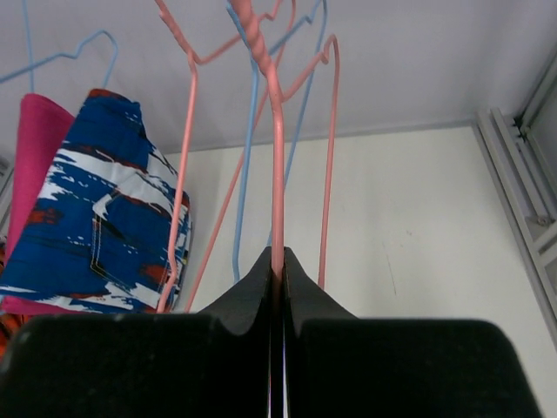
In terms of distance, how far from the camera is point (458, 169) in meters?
0.628

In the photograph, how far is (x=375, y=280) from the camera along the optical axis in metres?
0.549

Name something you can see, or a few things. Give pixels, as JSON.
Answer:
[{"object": "thin pink wire hanger", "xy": [277, 166]}]

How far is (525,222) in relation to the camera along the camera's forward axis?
520mm

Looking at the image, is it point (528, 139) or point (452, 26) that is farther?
point (528, 139)

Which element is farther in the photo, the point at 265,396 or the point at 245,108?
the point at 245,108

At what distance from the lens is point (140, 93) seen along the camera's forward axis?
642 mm

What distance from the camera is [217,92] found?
639 millimetres

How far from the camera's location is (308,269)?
0.576 meters

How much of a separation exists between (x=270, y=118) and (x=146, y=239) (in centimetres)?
36.8

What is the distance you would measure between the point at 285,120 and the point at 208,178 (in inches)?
7.88

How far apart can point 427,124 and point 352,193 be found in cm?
22.5

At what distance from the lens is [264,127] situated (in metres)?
0.714

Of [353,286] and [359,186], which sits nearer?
[353,286]

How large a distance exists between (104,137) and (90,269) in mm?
154

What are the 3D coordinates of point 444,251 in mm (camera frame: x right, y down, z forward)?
(265, 66, 555)

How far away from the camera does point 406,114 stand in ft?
2.231

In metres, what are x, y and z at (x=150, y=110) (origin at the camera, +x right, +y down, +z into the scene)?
(-0.264, -0.201, 0.677)
